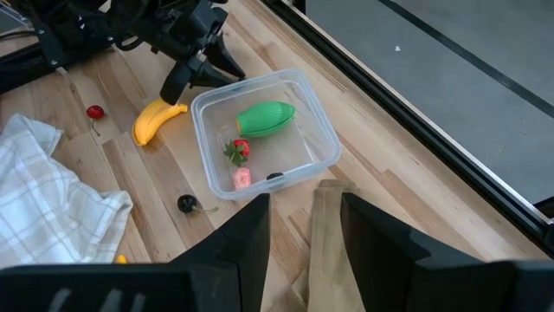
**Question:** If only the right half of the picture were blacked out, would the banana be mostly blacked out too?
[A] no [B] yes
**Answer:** [A] no

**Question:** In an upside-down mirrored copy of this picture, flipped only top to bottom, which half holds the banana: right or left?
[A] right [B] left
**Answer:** [B] left

